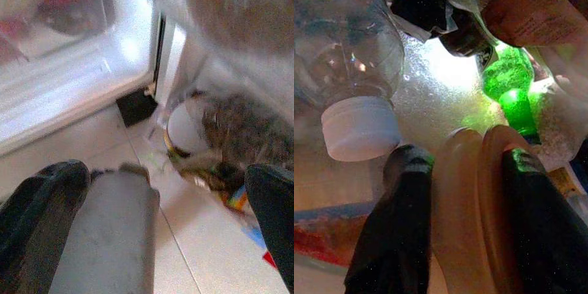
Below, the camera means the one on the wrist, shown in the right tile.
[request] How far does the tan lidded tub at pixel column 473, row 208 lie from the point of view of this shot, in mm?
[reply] It's about 75 mm away.
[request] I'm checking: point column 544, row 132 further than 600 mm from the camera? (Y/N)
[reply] N
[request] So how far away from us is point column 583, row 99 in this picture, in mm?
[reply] Somewhere near 302 mm.
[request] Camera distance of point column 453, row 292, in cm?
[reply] Somewhere near 7.5 cm.
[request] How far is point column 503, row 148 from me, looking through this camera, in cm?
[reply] That's 9.4 cm.
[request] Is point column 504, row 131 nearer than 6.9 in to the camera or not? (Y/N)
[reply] Y
